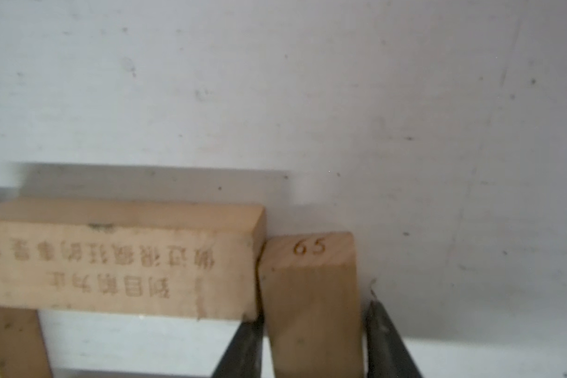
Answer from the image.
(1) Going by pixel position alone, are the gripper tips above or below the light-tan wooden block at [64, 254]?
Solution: Below.
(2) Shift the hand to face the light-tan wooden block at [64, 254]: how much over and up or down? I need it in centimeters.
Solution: Left by 6.1 centimeters and up by 3.1 centimeters.
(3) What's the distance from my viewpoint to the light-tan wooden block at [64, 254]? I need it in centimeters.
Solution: 7.7 centimeters.
